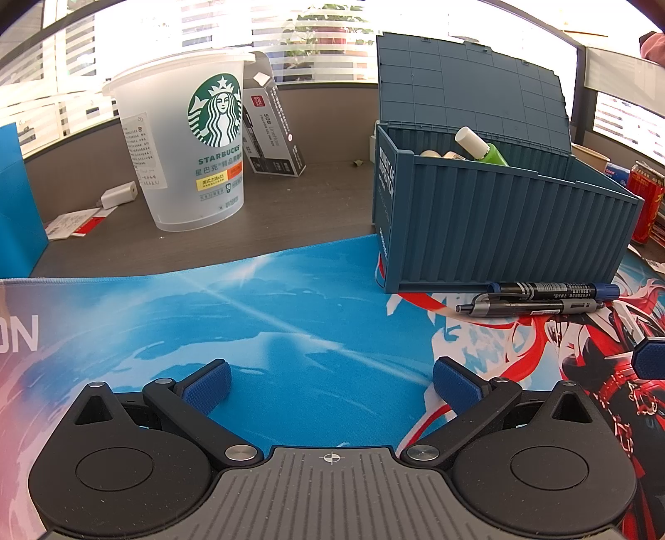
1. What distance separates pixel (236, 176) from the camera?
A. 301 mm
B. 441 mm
A
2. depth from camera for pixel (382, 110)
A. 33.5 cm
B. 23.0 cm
B
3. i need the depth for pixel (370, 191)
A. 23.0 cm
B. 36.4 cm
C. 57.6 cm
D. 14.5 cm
B
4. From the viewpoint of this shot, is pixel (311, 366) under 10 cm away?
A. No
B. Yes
A
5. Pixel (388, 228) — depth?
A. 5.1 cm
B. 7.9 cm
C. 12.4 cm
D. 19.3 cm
D
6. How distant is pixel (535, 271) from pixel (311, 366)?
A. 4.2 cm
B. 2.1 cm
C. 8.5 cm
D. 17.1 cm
D
